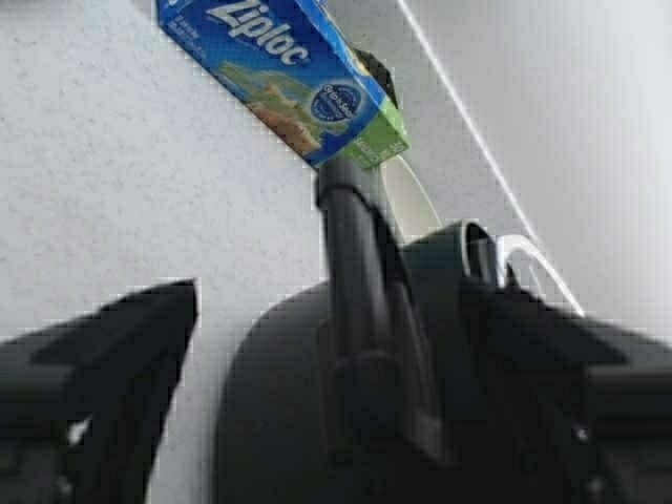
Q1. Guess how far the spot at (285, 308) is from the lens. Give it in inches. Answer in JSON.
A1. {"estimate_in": 10.1}

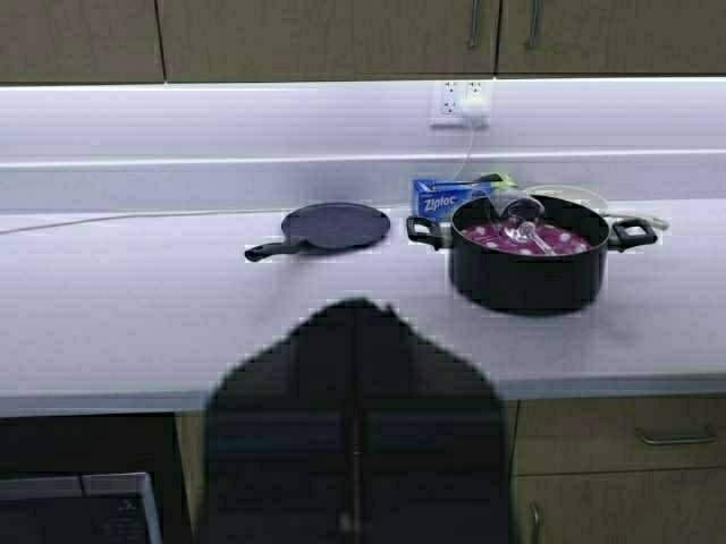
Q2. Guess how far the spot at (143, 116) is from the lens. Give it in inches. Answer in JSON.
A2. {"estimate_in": 52.2}

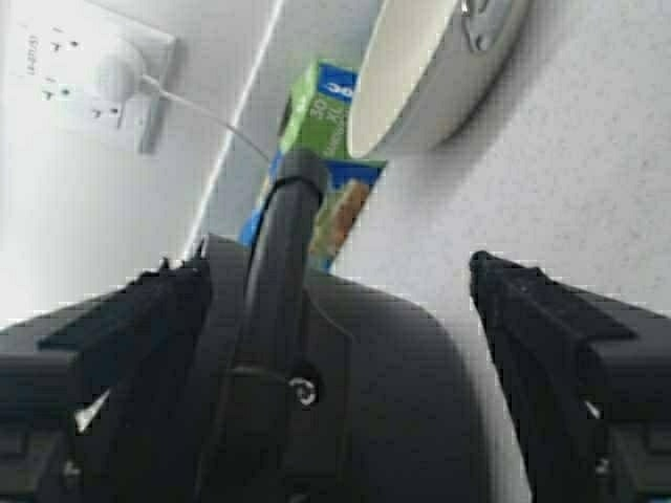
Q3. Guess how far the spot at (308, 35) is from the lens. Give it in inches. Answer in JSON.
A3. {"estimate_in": 16.8}

